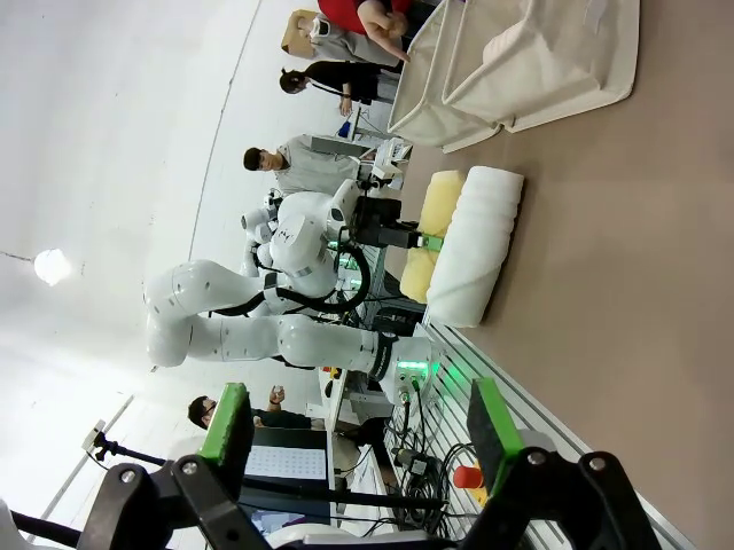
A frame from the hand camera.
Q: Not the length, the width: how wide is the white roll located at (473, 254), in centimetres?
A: 8.1 cm
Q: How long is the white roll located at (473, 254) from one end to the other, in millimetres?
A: 213 mm
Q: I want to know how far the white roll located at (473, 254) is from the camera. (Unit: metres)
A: 0.510 m
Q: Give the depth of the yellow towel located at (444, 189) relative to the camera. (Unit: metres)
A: 0.664 m
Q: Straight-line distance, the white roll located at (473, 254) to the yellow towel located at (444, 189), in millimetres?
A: 194 mm
